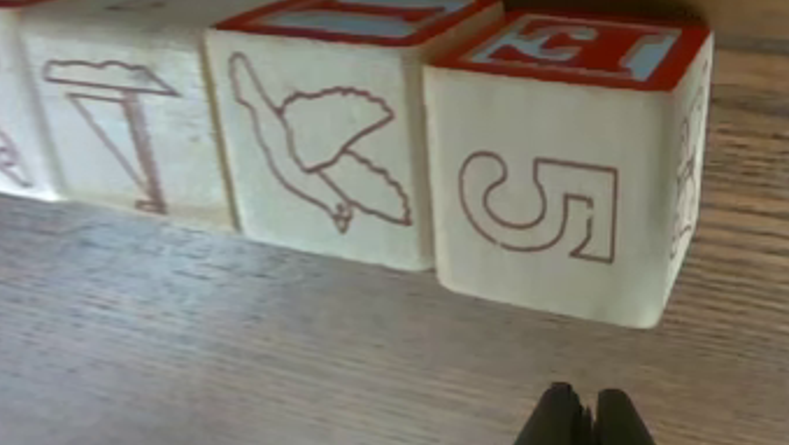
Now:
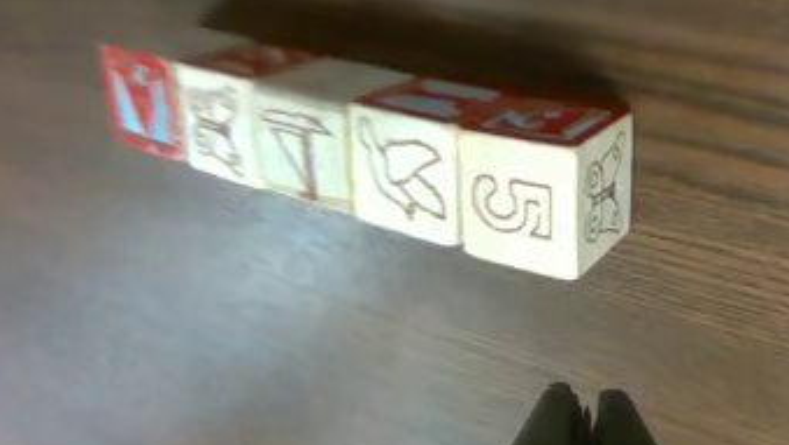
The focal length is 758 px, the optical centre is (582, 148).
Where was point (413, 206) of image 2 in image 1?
[347, 207]
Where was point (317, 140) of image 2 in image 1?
[155, 108]
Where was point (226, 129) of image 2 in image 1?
out of view
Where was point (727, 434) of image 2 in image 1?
out of view
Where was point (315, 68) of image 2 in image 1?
out of view
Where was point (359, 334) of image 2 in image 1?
[268, 395]
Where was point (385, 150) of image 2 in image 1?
[284, 111]
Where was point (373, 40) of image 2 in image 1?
out of view
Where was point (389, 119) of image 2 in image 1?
[286, 54]
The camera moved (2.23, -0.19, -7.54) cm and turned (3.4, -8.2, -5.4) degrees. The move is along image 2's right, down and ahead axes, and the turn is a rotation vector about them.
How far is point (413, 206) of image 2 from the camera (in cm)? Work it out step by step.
Same point in image 1: (347, 207)
Lens distortion: small
Without the rotation = (347, 207) rotated by (-3.4, 8.2, 5.4) degrees = (454, 233)
Parallax in x = 454 - 413 = 41 px
Pixels from centre = 454 - 582 = -128 px
Depth = (focal length * move right - pixels from centre * move ahead) / parallax = (758 * 2.23 - (-128) * (-7.54)) / 41 = (1690.34 - 965.12) / 41 = 725.22 / 41 = 17.7 cm
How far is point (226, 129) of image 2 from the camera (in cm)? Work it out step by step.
Same point in image 1: out of view, so can't triangulate
Depth: about 19.6 cm
